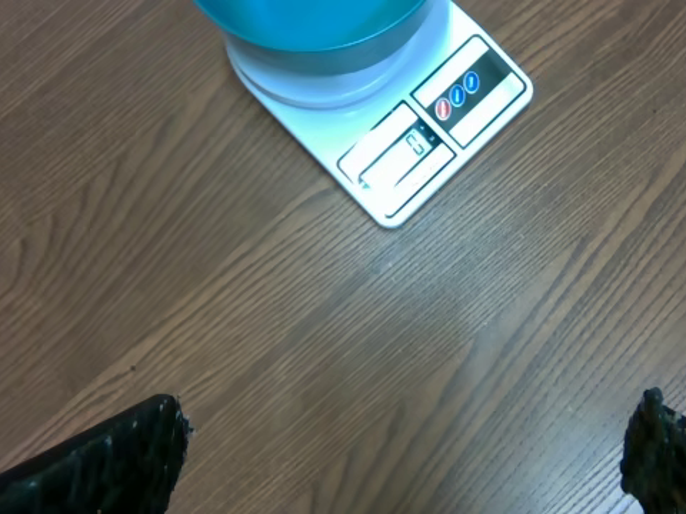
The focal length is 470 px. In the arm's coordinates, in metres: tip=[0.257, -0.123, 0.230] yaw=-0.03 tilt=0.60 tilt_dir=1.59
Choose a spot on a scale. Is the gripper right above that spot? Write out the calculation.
Scale: pixel (392, 122)
Going straight down, the gripper lands at: (421, 352)
Error right in the image ≈ -0.022 m
Error up in the image ≈ 0.162 m
Image right, in the arm's axes = (cos(yaw), sin(yaw)) = (cos(-0.03), sin(-0.03)) = (1.000, -0.030)
Image up, in the arm's axes = (-sin(yaw), cos(yaw)) = (0.030, 1.000)
Move = error right * image right + error up * image up = -0.022 * (1.000, -0.030) + 0.162 * (0.030, 1.000) = (-0.017, 0.163) m
Goal = tip + move = (0.257, -0.123) + (-0.017, 0.163) = (0.240, 0.040) m
Length of the move = sqrt((-0.017)^2 + 0.163^2) = 0.164 m
Lined up (within 0.02 m)? 0.164 >= 0.02, so no
